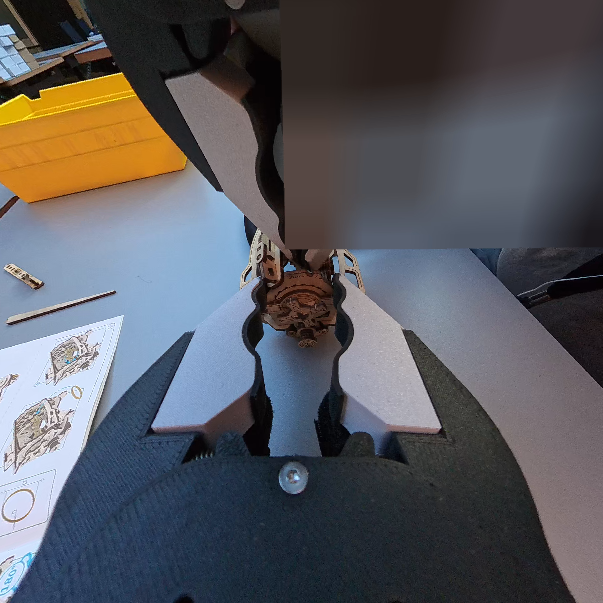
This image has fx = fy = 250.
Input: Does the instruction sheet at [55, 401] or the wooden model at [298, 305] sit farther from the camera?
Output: instruction sheet
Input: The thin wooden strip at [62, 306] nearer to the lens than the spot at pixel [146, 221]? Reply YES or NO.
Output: YES
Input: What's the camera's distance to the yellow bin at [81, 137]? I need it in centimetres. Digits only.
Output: 34.9
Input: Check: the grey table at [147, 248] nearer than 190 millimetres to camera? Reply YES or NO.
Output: NO
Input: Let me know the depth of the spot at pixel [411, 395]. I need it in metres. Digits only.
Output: 0.070
